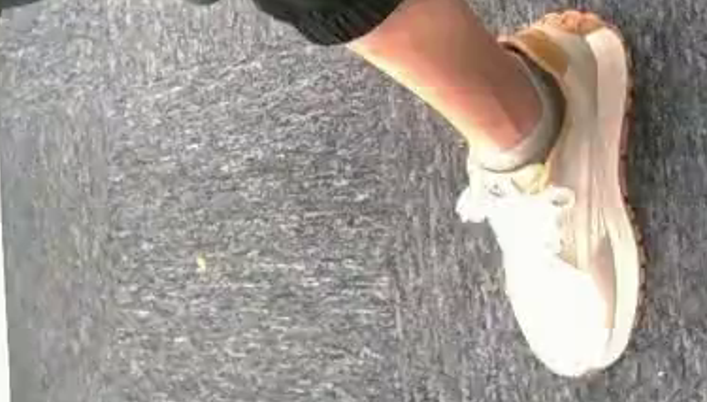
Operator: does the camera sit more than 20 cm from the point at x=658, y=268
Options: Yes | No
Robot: Yes
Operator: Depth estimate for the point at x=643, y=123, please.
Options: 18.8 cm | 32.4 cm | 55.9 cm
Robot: 55.9 cm
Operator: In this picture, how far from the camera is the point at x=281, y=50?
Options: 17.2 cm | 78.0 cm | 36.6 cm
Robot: 78.0 cm
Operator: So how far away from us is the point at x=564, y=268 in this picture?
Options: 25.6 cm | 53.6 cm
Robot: 53.6 cm
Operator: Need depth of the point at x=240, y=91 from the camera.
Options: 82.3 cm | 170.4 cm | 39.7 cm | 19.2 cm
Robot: 82.3 cm
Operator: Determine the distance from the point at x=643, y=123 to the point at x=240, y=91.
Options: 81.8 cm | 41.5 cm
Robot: 41.5 cm
